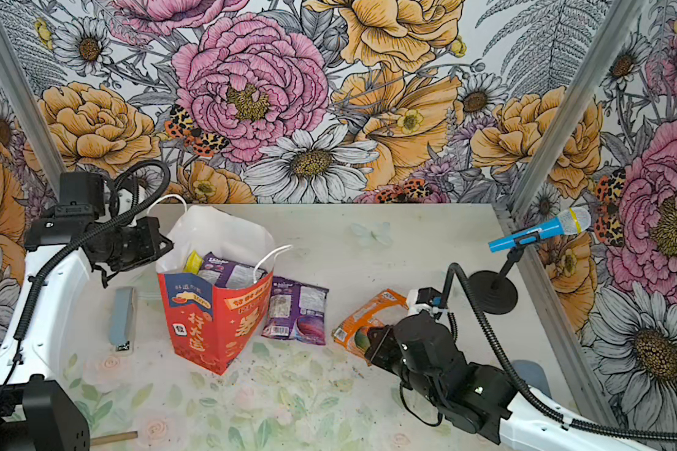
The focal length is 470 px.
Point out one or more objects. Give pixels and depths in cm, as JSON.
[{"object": "wooden stick tool", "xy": [119, 437], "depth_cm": 86.6}]
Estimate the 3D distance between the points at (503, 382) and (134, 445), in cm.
64.1
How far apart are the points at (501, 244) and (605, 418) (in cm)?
40.8
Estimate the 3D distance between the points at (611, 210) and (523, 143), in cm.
27.5
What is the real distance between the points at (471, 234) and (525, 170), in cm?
20.9
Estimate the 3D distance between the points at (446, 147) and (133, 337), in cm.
85.2
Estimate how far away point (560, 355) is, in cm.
98.7
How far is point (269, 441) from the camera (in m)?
0.856
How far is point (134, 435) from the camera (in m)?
0.860
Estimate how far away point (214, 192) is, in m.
1.242
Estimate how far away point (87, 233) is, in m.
0.585
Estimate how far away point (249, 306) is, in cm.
80.5
